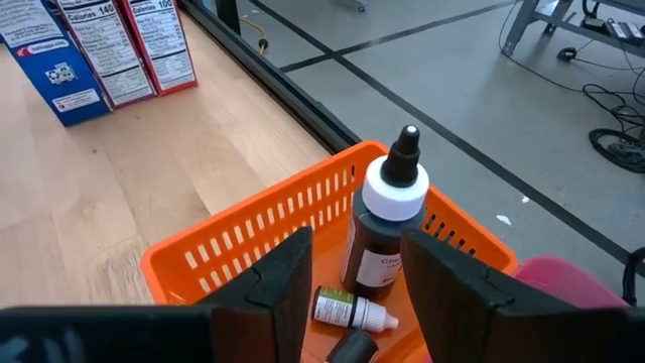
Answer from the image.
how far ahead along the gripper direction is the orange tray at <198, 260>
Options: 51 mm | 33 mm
51 mm
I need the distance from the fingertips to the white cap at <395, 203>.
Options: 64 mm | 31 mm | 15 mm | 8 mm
31 mm
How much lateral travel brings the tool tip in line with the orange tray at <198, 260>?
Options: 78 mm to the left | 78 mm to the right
78 mm to the left
